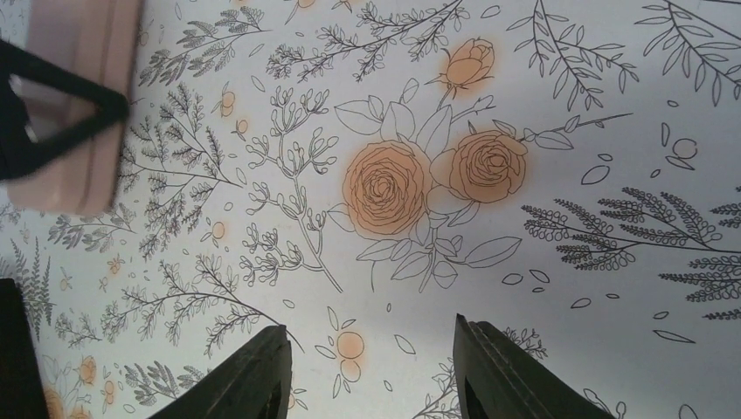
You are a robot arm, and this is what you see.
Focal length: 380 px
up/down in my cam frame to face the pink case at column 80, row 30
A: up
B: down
A
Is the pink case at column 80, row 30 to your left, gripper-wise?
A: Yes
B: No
A
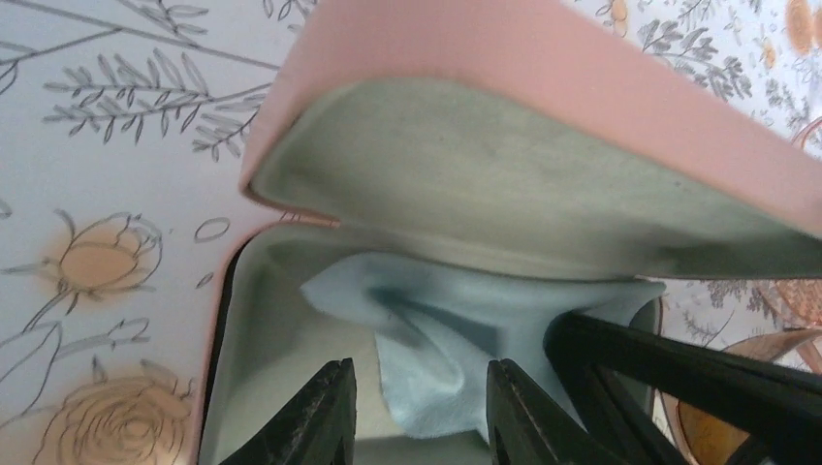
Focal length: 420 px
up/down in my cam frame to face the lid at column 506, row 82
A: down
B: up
B
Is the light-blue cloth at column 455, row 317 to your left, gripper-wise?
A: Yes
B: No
B
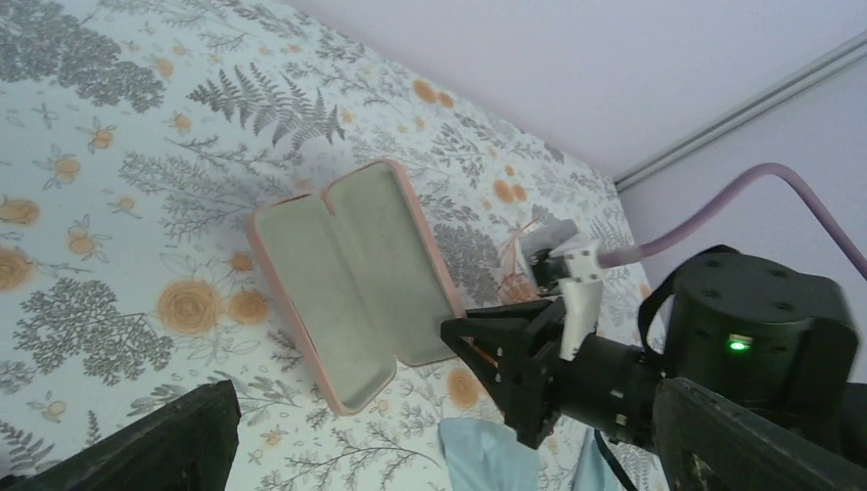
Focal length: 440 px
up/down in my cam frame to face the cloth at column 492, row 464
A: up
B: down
B
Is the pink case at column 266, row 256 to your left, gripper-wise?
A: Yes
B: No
A
